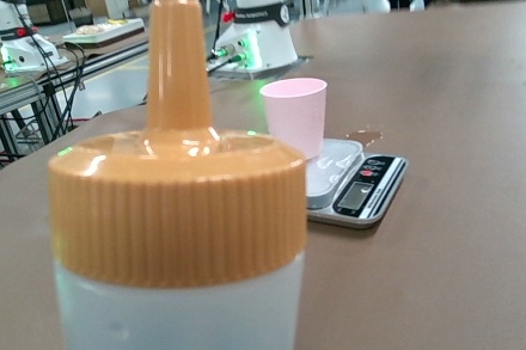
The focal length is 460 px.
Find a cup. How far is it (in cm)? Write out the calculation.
Position in the image: (295, 102)
Endpoints: (266, 115), (325, 119)
Apparent span = √((325 − 266)² + (119 − 115)²) = 59 px
Actual span ≈ 6.6 cm
Depth = focal length × actual span / apparent span = 460 × 6.6 / 59 = 51.5 cm
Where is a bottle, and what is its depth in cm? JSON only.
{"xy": [178, 215], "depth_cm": 6.5}
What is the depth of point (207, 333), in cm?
7.0
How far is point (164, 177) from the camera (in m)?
0.066
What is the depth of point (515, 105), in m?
0.684
